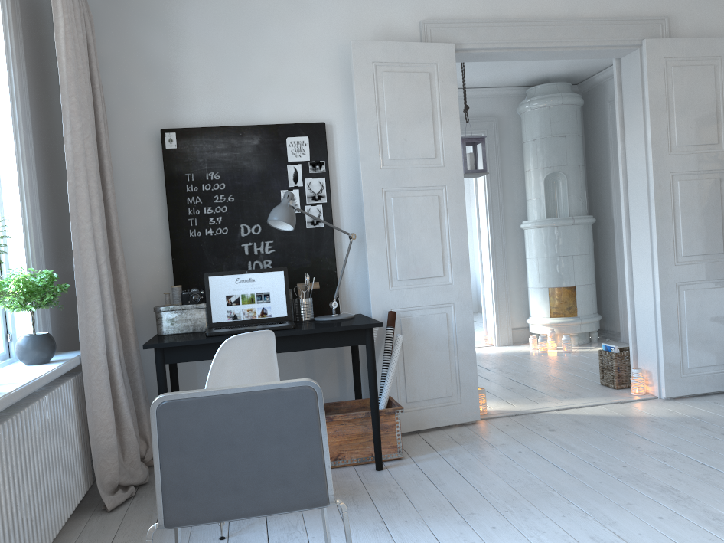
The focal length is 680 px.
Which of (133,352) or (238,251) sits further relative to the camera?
(238,251)

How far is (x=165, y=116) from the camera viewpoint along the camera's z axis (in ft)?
13.0

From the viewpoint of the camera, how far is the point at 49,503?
2569 millimetres

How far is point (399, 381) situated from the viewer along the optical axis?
406cm

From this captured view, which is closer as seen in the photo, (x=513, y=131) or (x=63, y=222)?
(x=63, y=222)

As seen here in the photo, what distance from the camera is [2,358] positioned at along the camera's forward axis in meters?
2.88

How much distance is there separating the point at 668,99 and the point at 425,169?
171 cm

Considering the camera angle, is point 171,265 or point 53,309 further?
point 171,265

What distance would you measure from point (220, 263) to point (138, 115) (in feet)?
3.18

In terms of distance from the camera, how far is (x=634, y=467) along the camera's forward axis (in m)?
3.19

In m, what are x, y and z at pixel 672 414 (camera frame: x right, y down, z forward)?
(1.88, 0.87, 4.09)

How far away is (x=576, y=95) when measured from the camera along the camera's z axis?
7052 millimetres

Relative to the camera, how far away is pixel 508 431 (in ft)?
13.1

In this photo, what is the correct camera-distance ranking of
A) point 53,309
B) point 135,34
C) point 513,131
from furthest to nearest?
point 513,131
point 135,34
point 53,309

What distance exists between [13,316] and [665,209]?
3.83 metres

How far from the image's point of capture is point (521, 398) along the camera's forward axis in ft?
15.8

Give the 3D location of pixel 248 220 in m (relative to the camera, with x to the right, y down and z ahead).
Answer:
(-0.67, -0.30, 3.98)

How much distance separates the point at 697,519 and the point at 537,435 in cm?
133

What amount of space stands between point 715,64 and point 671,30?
36 centimetres

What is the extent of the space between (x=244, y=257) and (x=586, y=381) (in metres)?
2.90

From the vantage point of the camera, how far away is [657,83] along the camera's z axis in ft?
14.4

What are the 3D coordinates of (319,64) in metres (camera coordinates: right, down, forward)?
(-0.25, -1.24, 4.11)

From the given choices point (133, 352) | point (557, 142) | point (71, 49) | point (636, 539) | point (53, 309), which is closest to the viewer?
point (636, 539)
